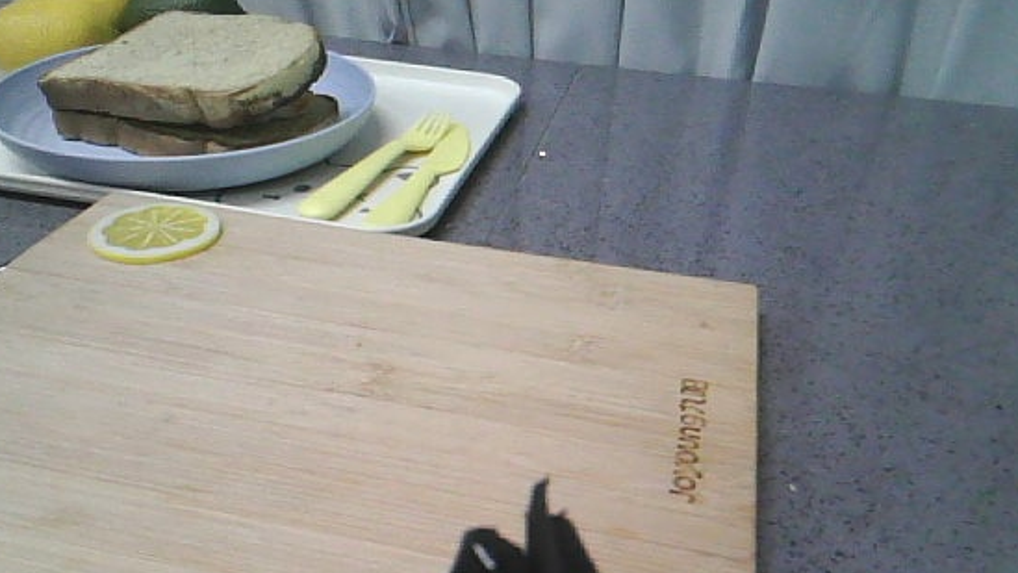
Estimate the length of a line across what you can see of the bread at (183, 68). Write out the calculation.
Physical size ≈ 14.9 cm
Edge pixels: (60, 65), (320, 72)
Size in the image = √((320 - 60)² + (72 - 65)²) = 260 px
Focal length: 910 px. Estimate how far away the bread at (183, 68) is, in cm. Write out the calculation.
Distance from the camera = focal length × physical size / size in the image = 910 × 14.9 / 260 = 52.1 cm
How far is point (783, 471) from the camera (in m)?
0.34
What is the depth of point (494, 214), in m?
0.52
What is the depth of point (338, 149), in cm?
54.9
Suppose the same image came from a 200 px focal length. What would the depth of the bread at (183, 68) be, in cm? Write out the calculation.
Distance from the camera = focal length × physical size / size in the image = 200 × 14.9 / 260 = 11.5 cm
